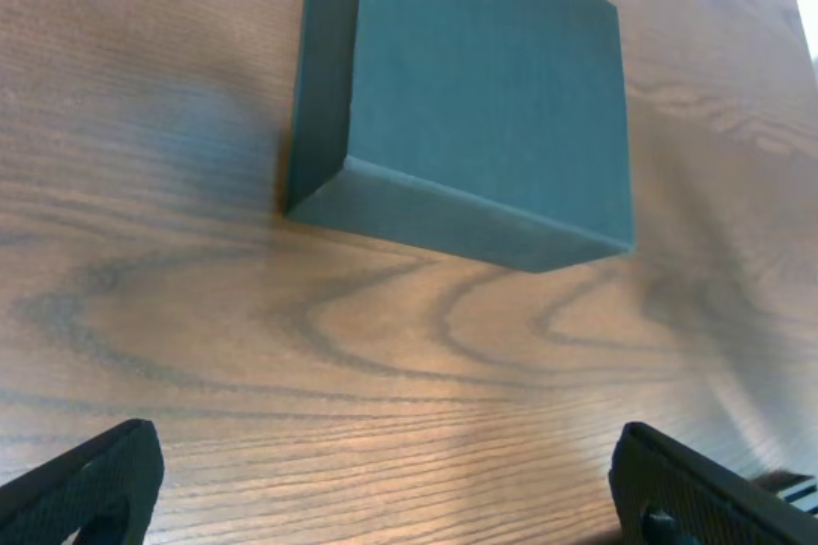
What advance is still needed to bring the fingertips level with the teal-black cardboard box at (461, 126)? 179 mm
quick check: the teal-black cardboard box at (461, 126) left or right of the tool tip right
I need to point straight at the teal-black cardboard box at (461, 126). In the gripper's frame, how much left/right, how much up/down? right 39 mm, then up 31 mm
